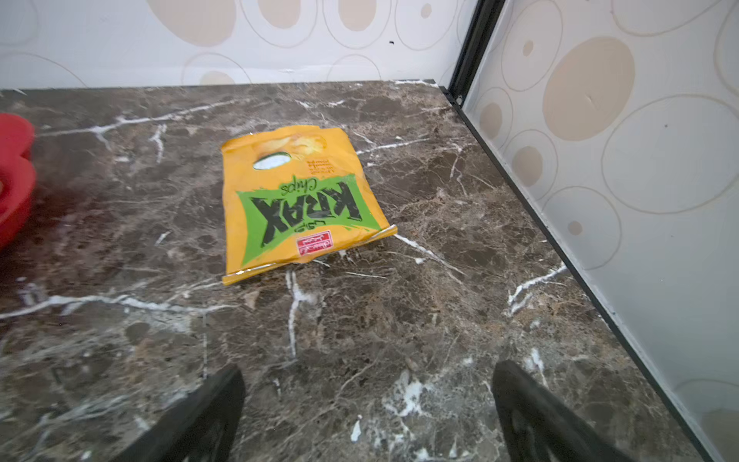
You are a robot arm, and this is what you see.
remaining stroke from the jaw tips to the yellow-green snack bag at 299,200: 7 inches
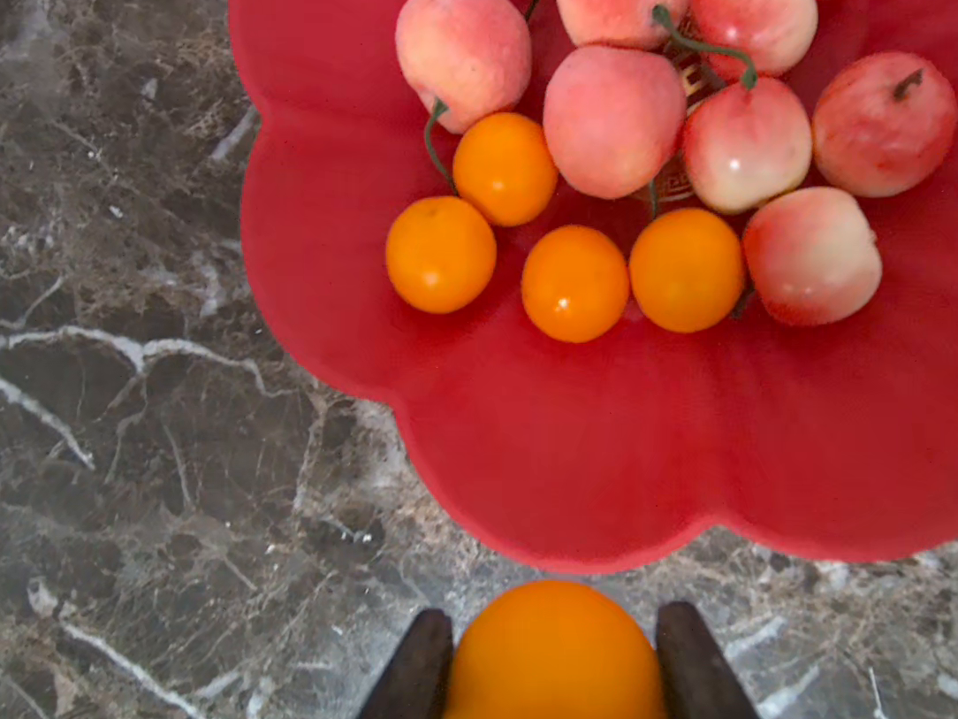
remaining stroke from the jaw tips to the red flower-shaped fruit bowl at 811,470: 2 inches
